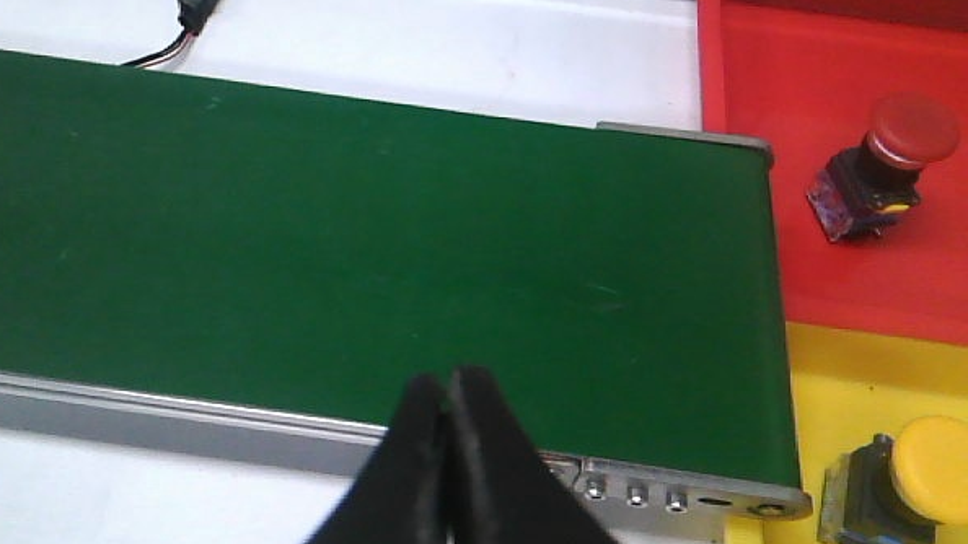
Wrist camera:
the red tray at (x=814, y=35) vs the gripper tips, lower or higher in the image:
higher
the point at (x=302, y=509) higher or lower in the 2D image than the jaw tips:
lower
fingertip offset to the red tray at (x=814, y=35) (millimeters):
222 to the right, 4 up, 388 forward
